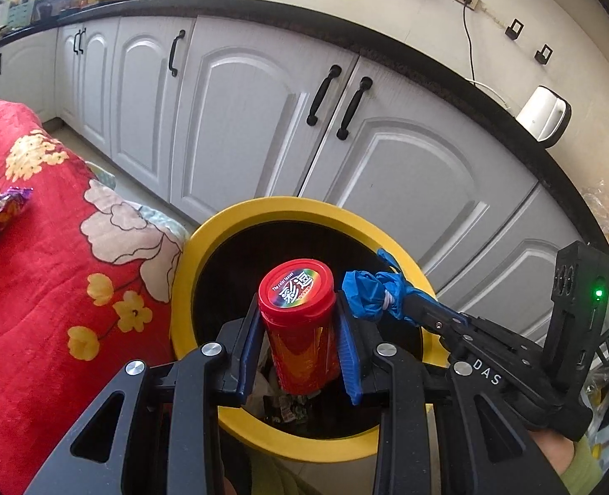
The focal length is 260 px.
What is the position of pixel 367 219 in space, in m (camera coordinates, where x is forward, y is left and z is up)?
(0.520, -0.131, 0.057)

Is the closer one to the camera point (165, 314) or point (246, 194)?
point (165, 314)

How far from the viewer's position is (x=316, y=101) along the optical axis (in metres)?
0.401

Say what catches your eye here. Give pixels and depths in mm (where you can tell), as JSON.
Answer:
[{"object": "white kettle", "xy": [544, 114]}, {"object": "red snack canister", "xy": [298, 326], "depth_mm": 100}, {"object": "red floral cloth", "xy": [37, 267]}, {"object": "yellow-rimmed black bin", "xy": [229, 230], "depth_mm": 246}]

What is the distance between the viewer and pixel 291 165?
0.521 meters

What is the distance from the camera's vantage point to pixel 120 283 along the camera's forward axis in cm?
11.4

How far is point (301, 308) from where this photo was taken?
98 mm

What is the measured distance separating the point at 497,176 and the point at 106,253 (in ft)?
1.752

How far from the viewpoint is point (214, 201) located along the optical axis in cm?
67.8

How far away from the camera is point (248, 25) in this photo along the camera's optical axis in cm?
36.1

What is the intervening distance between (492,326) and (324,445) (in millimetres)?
165

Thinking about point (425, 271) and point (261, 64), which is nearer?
point (261, 64)

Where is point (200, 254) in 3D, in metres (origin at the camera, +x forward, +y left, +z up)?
(0.210, 0.090, -0.007)

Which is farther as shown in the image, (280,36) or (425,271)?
(425,271)

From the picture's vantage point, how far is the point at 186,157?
0.625 meters

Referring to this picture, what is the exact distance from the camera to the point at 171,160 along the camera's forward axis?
0.658 m

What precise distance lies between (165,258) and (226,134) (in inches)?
18.97

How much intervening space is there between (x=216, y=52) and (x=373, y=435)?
671 millimetres
